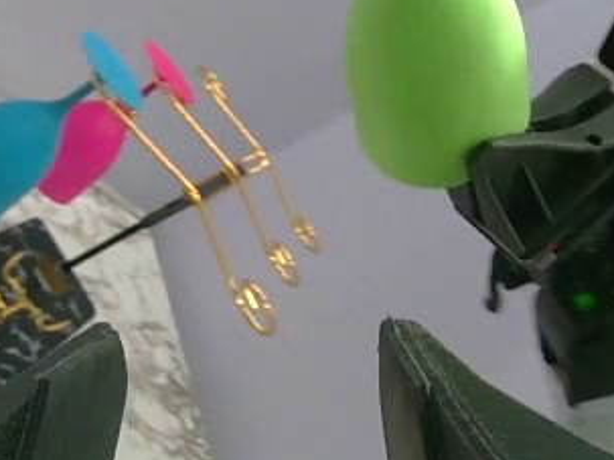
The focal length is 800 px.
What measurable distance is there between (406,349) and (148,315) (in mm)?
1062

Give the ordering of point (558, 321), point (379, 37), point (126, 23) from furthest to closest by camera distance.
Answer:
1. point (126, 23)
2. point (558, 321)
3. point (379, 37)

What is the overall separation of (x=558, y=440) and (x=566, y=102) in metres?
0.37

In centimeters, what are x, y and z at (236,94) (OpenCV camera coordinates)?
(-10.6, -20.2, 118.3)

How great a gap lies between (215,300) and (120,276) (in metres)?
0.18

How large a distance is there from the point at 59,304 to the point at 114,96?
1.239 feet

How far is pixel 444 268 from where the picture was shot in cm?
112.0

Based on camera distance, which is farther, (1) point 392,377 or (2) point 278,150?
(2) point 278,150

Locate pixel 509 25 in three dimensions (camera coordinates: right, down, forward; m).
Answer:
(0.086, -0.087, 0.340)

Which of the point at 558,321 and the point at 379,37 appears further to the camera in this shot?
the point at 558,321

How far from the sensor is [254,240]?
1.27 m

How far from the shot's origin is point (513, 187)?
15.48 inches

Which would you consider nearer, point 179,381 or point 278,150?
point 179,381

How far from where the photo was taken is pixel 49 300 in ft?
2.88

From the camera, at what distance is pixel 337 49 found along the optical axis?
46.08 inches

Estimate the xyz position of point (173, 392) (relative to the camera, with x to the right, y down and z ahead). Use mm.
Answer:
(-187, 226, 1103)

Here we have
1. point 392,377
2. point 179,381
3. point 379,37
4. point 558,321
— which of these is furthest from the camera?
point 179,381

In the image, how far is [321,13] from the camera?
110.7cm

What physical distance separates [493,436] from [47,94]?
1.08 m

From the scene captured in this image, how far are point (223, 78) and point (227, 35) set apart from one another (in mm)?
78

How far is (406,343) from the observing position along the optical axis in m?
0.13

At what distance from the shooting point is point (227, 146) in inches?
49.80

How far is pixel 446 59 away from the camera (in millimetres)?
325
